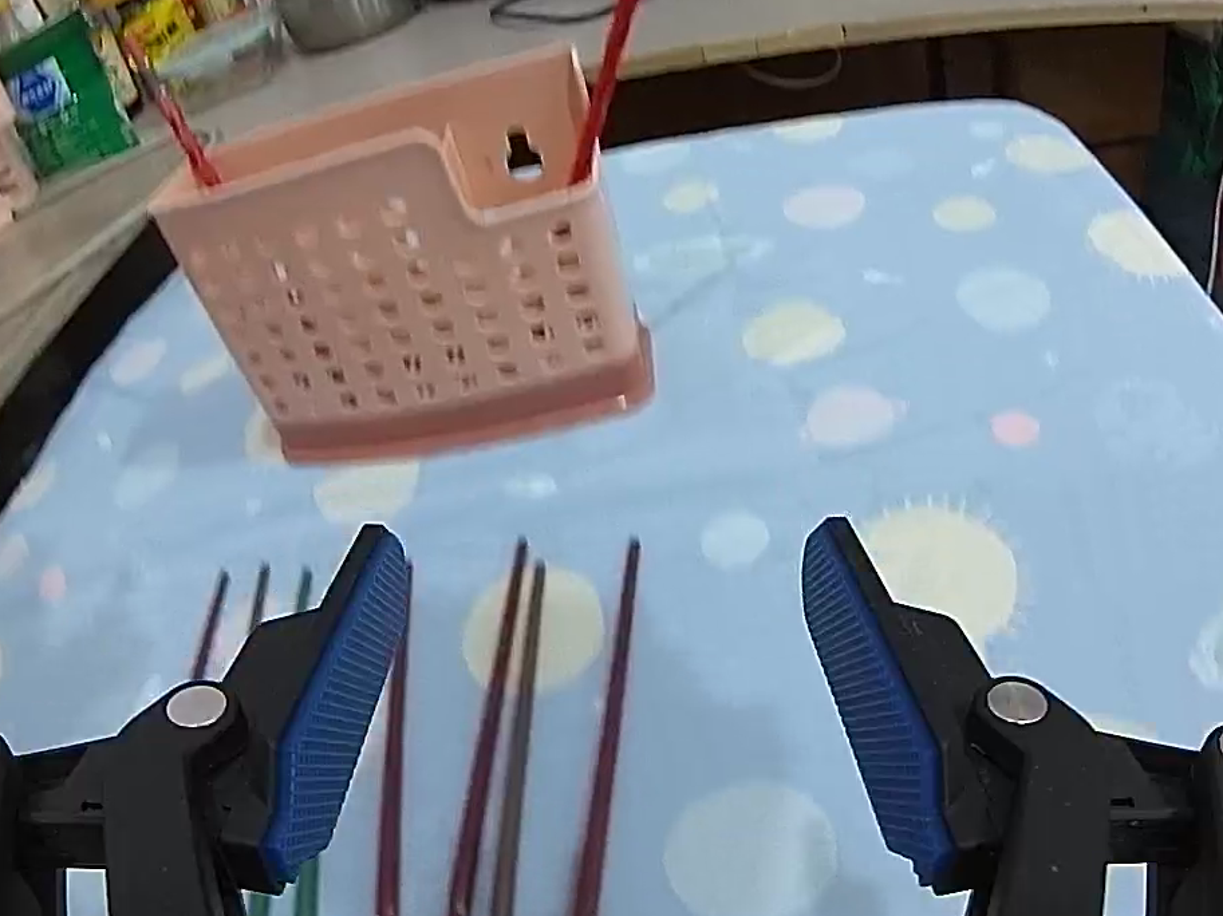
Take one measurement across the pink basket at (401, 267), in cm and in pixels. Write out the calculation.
True size ≈ 15.8 cm
Opposite edges: (357, 103), (443, 448)
Size in pixels = sqrt((443 - 357)^2 + (448 - 103)^2) = 356 px
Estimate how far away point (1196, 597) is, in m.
0.215
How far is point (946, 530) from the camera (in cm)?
26.9
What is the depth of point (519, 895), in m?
0.203
